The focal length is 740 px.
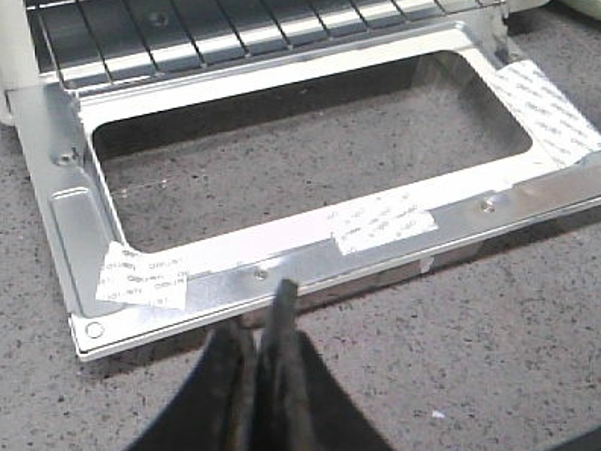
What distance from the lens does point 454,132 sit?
445 mm

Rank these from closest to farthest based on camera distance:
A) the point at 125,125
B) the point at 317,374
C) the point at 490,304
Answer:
the point at 317,374 → the point at 490,304 → the point at 125,125

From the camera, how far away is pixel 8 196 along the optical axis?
1.274 feet

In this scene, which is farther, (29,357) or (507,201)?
(507,201)

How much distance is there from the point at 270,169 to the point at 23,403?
180mm

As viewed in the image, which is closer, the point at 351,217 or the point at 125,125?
the point at 351,217

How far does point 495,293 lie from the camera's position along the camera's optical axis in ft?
1.234

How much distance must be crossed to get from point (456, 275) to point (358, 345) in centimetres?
6.8

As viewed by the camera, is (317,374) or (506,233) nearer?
(317,374)

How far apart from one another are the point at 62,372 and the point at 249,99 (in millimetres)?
205

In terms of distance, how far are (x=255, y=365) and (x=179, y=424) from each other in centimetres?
3.6

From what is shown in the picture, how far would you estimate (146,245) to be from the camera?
1.235ft

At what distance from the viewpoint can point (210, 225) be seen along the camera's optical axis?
1.275 ft

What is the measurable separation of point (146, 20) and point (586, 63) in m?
0.291

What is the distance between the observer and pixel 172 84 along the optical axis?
0.401 meters

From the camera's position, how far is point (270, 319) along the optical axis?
0.445ft

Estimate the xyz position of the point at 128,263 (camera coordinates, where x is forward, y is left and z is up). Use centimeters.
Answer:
(32.3, 7.6, -1.7)

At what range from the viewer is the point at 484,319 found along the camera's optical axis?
366 millimetres

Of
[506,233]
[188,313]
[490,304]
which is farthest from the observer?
[506,233]

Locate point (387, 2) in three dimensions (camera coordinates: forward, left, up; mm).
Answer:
(461, -54, 138)

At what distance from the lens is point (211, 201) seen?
1.310 ft

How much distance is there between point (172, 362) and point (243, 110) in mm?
175

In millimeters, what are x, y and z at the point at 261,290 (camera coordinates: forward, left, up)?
(324, 17, -28)
